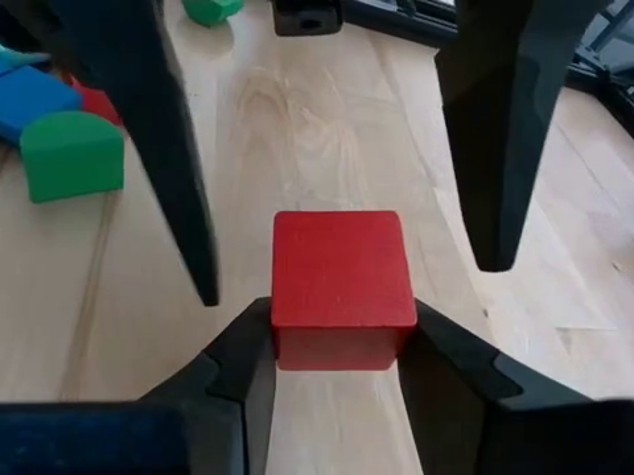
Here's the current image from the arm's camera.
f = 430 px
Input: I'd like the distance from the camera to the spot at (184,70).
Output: Roughly 10.5 inches.
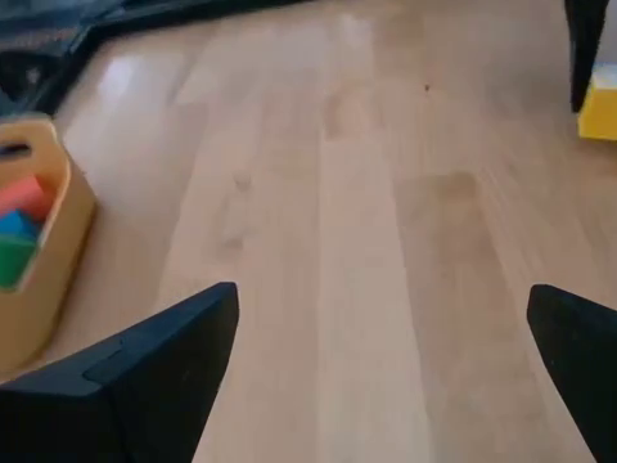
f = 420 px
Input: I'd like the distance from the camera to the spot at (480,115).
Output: Roughly 10.8 inches.
